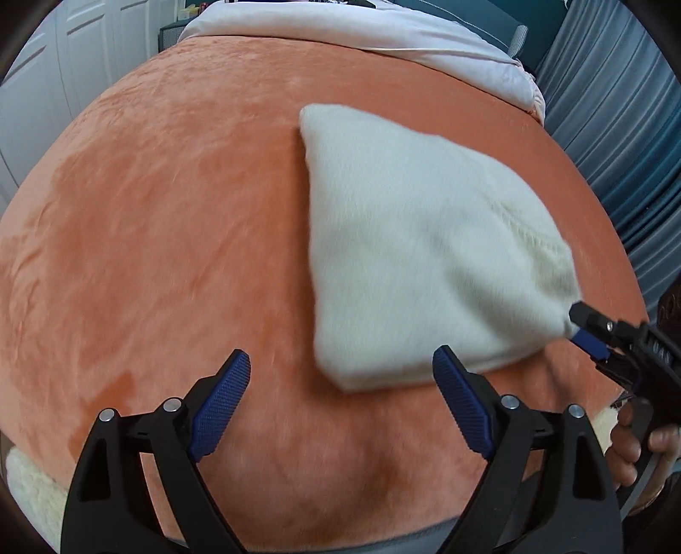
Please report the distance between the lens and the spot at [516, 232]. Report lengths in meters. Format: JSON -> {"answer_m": 0.186}
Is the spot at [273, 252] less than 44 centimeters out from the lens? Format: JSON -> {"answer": true}
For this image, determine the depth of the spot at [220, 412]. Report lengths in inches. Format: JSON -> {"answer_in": 3.2}
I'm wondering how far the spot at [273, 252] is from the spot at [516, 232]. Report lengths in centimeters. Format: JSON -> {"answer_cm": 20.5}
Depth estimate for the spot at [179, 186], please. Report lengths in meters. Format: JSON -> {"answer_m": 0.202}
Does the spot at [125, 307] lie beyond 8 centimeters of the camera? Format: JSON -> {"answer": true}
